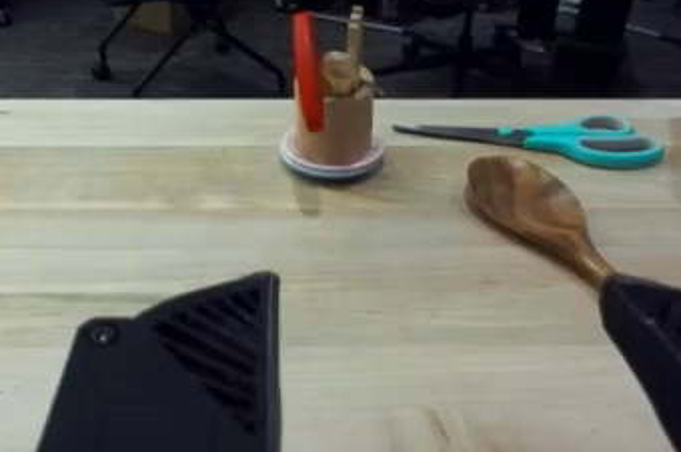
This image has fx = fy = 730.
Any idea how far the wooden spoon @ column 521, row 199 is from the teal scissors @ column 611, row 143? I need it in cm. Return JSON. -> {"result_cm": 14.0}
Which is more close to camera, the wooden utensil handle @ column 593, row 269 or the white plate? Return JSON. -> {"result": "wooden utensil handle"}
